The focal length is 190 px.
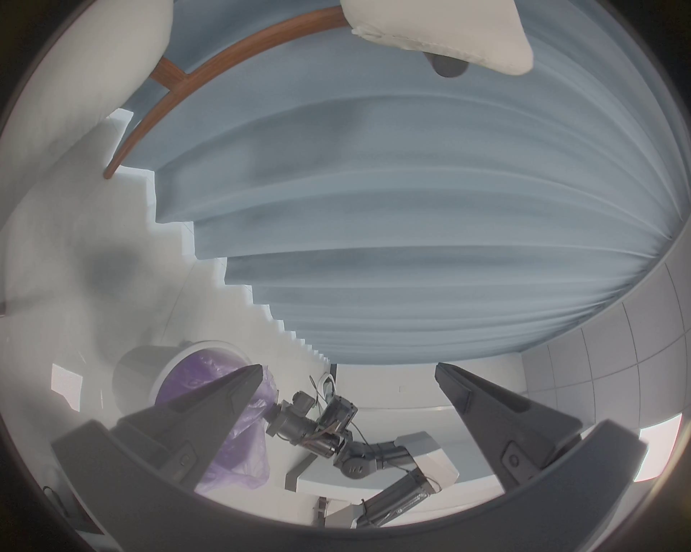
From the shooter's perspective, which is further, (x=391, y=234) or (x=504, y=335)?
(x=504, y=335)

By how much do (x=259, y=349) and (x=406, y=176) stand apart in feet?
3.280

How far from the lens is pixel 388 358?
189.1cm

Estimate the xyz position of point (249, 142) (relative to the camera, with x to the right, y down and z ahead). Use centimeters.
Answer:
(-18.3, -25.7, 28.5)

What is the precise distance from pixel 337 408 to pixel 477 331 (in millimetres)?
1227

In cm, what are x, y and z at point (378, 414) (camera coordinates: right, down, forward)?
(40.3, 169.1, 194.8)

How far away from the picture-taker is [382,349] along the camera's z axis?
60.02 inches

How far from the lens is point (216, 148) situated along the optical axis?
29.5cm

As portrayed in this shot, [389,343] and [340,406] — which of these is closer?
[340,406]

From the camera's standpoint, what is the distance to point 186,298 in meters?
0.507

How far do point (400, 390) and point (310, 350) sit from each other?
1325mm

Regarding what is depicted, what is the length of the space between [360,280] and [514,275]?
0.542 meters

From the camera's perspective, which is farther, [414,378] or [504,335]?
[414,378]

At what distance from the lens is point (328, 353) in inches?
69.61

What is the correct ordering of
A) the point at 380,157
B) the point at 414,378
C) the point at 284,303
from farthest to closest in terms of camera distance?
the point at 414,378 → the point at 284,303 → the point at 380,157

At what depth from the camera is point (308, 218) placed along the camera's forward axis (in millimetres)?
425

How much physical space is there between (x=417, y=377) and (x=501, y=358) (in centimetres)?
118.8

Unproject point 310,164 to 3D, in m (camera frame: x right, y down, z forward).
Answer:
(-0.059, -0.190, 0.285)

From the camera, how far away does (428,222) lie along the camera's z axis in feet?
1.283

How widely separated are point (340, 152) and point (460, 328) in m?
1.179

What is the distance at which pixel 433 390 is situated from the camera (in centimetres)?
199.3

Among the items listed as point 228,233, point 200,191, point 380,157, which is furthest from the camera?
point 228,233

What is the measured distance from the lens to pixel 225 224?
47.1 centimetres
